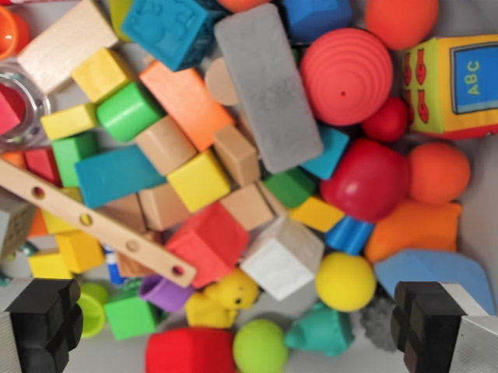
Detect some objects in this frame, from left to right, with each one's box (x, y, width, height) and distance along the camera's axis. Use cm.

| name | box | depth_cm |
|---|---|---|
| wooden strip with holes | [0, 159, 196, 128] | 38.5 |
| yellow ABC toy block | [27, 249, 45, 30] | 43.6 |
| yellow ABC toy block | [40, 103, 58, 38] | 36.4 |
| yellow ABC toy block | [42, 188, 40, 47] | 41.8 |
| yellow ABC toy block | [55, 231, 49, 43] | 41.3 |
| yellow ABC toy block | [72, 47, 63, 56] | 36.2 |
| orange rectangular block | [96, 194, 51, 39] | 40.9 |
| purple toy cup | [139, 275, 56, 37] | 39.5 |
| orange rectangular block | [139, 183, 51, 48] | 40.6 |
| orange rectangular block | [140, 61, 95, 90] | 37.1 |
| red cube | [146, 328, 89, 45] | 40.7 |
| red cube | [166, 202, 83, 86] | 37.6 |
| yellow ABC toy block | [167, 151, 63, 62] | 37.6 |
| orange rectangular block | [213, 126, 48, 60] | 35.3 |
| gray rectangular block | [215, 4, 108, 169] | 31.2 |
| orange rectangular block | [220, 183, 54, 48] | 41.0 |
| white cube | [240, 215, 84, 86] | 37.7 |
| yellow ABC toy block | [289, 196, 56, 36] | 39.3 |
| yellow ball | [315, 253, 62, 59] | 39.7 |
| yellow ABC toy block | [403, 34, 95, 105] | 31.7 |

